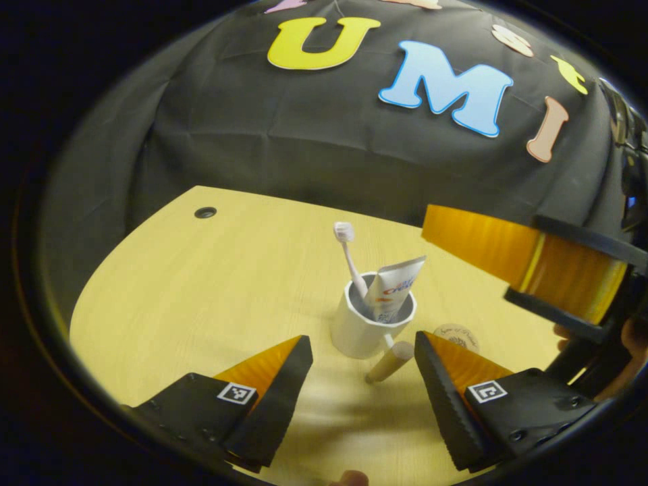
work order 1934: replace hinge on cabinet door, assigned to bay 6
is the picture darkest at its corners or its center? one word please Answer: corners
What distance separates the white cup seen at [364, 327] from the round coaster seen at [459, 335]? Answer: Approximately 0.226 metres.
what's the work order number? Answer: 1934
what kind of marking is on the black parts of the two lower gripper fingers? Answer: small black and white square tags
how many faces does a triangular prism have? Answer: five faces
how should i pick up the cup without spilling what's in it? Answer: grip it gently and keep it upright
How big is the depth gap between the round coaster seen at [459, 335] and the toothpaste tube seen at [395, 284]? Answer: Approximately 0.112 metres.
